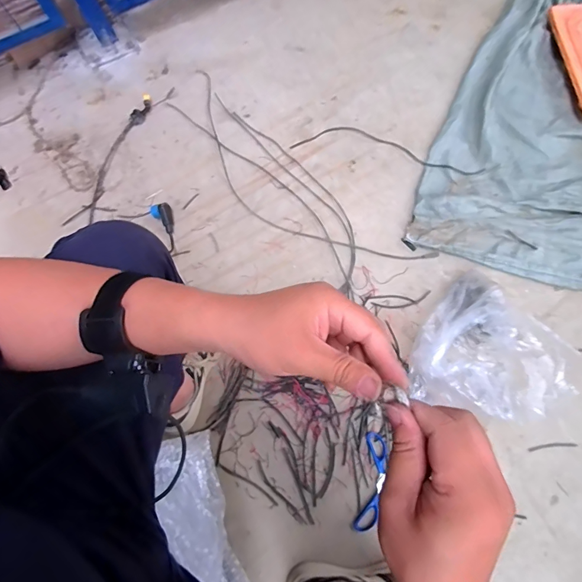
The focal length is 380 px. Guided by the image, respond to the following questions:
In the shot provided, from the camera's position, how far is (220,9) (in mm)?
1097

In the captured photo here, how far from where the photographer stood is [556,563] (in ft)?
2.321

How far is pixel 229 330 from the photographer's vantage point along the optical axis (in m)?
0.258

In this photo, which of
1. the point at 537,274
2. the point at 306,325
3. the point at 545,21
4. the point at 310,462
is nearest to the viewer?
the point at 306,325

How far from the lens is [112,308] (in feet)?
0.911

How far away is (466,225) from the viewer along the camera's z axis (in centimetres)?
87.6

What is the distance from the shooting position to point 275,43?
1053 millimetres

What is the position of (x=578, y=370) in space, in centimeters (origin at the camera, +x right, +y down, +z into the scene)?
(59.3, 16.4, 79.1)

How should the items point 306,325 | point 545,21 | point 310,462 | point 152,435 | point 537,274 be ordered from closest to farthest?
point 306,325
point 152,435
point 310,462
point 537,274
point 545,21

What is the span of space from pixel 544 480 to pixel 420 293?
43.1cm

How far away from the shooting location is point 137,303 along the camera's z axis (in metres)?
0.280

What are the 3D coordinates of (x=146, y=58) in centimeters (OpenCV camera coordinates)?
(-39.3, -63.3, 104.5)

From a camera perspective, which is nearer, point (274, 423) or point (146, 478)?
point (146, 478)

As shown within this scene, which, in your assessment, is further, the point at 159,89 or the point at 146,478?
the point at 159,89

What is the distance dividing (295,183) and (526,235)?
54.4cm

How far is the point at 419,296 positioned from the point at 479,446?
0.646m

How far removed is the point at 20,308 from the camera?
0.286 metres

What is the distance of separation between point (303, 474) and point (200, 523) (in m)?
0.261

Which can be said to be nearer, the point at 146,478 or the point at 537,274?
the point at 146,478

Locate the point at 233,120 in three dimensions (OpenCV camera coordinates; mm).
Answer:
(-146, -435, 979)

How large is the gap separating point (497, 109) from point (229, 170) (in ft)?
2.241

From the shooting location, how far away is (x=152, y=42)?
1066 millimetres

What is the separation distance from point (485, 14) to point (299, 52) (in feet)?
1.713
